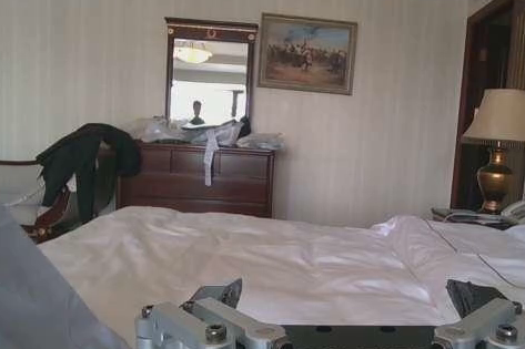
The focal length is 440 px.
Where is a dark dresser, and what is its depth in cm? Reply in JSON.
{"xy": [170, 178], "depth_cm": 325.9}
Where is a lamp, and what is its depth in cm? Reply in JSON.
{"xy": [501, 126], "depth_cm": 240.6}
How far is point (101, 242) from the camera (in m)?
1.277
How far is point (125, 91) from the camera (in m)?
3.643
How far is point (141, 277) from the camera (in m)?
0.967
